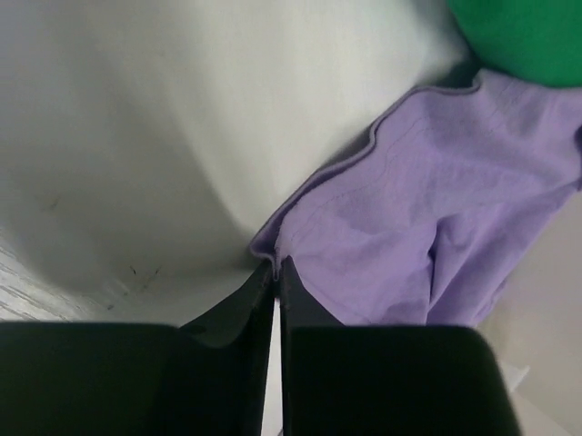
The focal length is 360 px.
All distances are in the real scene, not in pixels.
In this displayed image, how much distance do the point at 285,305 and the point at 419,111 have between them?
10.4 cm

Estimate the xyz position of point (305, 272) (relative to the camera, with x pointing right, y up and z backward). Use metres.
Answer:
(0.006, -0.023, -0.159)

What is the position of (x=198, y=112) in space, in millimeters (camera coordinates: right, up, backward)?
(-25, 29, -96)

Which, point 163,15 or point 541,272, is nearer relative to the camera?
point 163,15

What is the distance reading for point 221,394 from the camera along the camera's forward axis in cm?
5.6

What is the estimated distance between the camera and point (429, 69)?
0.487 feet

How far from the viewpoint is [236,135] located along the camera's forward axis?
107 mm

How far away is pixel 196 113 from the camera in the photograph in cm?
9.6

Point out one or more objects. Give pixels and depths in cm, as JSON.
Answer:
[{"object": "green t-shirt", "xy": [518, 31], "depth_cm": 12.1}, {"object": "purple t-shirt", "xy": [409, 219], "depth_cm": 17.6}]

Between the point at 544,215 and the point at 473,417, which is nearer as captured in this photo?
the point at 473,417

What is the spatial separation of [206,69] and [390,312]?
19.3 centimetres

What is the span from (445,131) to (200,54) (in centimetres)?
11.1

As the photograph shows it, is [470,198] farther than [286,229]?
Yes

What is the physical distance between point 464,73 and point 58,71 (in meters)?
0.165

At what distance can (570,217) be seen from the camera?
0.437 meters

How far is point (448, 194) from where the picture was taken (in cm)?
17.3

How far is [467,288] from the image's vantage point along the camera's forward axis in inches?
9.83

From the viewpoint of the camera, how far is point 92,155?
8.5 centimetres
